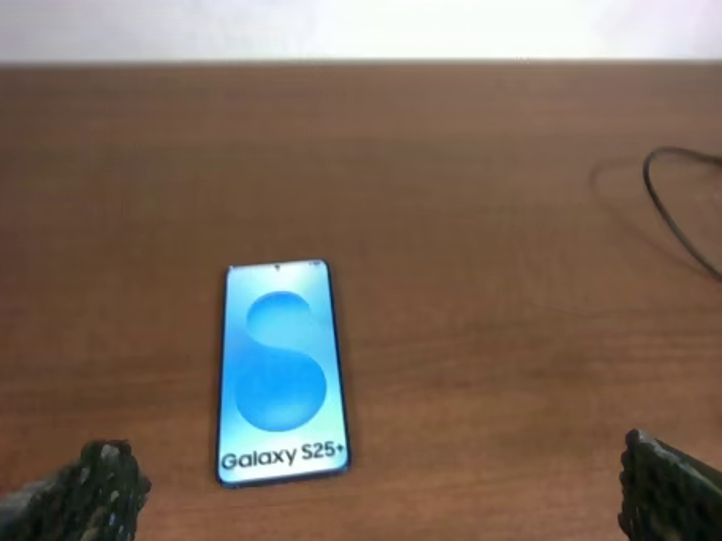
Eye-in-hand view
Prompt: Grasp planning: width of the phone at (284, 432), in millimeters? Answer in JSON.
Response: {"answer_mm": 72}

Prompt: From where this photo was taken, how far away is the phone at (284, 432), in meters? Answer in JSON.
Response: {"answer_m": 0.295}

